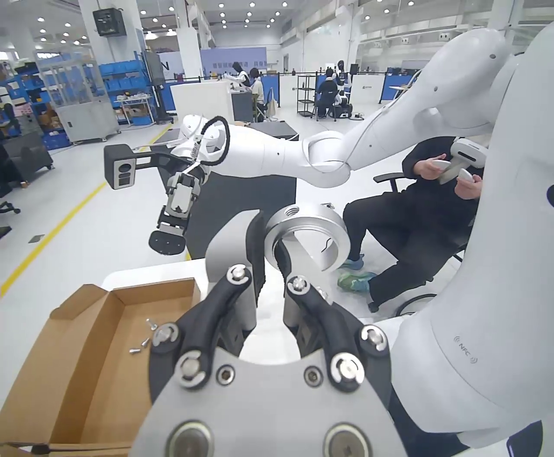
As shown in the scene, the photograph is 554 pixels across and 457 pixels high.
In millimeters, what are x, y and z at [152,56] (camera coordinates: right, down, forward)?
(-3230, -4834, 5351)

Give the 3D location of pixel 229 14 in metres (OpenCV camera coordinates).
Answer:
(-1.176, -6.209, 5.504)

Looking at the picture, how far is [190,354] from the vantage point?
0.062 m

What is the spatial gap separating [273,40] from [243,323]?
26.997 ft

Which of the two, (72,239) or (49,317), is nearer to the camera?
(49,317)

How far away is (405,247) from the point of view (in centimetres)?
103.6

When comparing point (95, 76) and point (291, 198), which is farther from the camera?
point (95, 76)

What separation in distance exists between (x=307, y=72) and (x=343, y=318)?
7533 mm

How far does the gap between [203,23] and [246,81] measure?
148.13 inches

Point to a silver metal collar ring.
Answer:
(320,218)

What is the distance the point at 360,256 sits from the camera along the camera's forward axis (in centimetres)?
145.6

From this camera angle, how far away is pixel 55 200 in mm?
2556

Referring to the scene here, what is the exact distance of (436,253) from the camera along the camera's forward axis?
930 mm

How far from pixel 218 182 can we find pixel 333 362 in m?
1.190

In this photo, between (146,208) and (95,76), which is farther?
(95,76)

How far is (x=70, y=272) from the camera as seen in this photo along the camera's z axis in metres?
1.590

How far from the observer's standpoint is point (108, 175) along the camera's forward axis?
29.9 centimetres

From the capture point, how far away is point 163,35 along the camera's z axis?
567.2 centimetres
